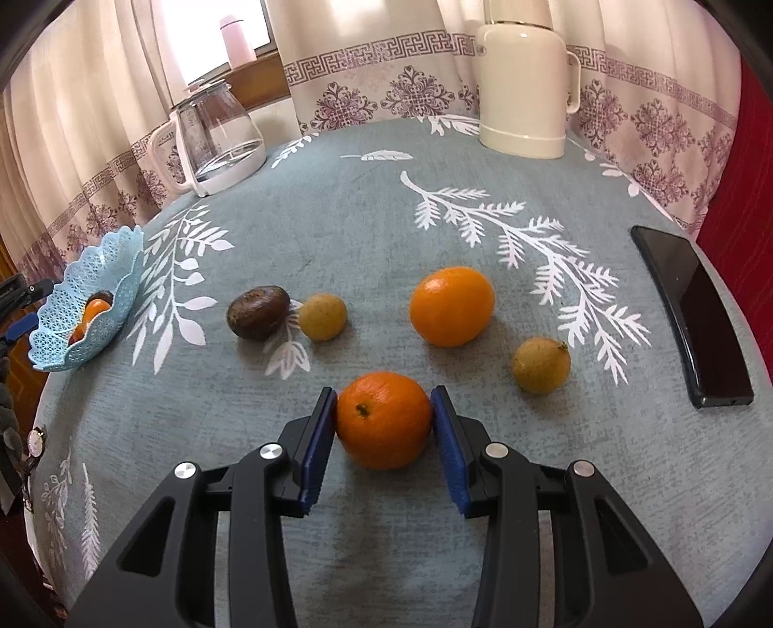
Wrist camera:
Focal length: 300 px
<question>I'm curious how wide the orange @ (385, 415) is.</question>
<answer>~1.3 inches</answer>
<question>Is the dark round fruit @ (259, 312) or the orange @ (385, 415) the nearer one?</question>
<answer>the orange</answer>
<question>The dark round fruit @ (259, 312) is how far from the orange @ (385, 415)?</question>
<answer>~4.2 inches</answer>
